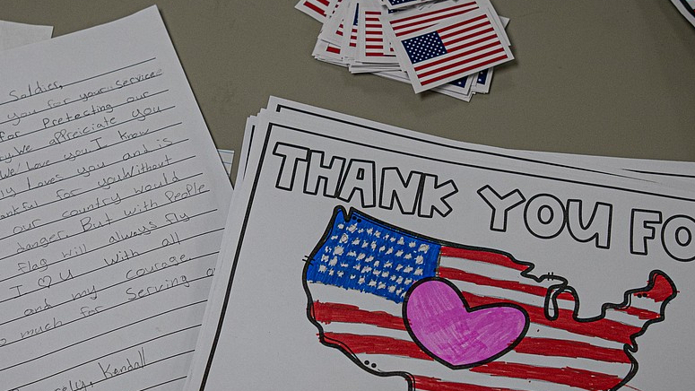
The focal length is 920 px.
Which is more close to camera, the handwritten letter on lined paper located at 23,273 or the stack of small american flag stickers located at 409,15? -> The handwritten letter on lined paper.
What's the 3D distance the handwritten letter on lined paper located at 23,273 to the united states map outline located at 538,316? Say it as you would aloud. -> Twenty-seven centimetres.
